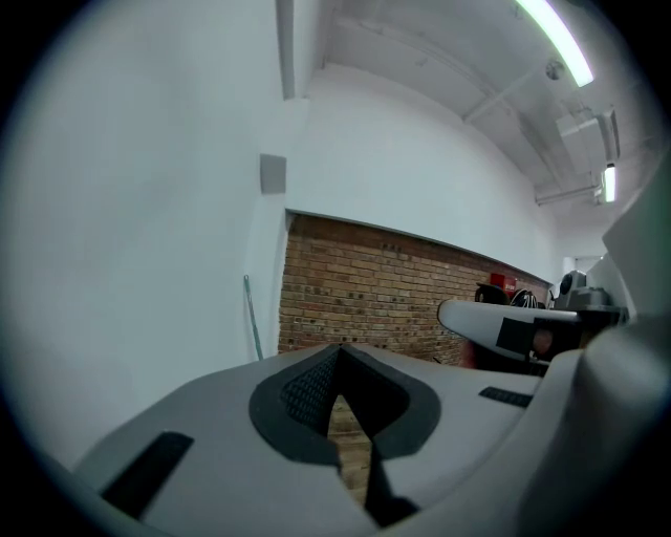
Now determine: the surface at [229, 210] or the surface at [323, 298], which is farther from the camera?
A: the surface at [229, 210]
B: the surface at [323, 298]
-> B
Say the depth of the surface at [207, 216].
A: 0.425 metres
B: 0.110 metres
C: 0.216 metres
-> A
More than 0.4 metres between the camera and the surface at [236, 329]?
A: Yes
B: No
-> A
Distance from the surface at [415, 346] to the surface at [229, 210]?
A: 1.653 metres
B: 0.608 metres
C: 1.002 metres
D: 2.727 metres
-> A
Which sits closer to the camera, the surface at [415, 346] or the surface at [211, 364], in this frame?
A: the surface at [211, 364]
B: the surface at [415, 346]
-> A
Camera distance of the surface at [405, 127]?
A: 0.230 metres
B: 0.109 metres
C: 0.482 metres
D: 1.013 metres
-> D
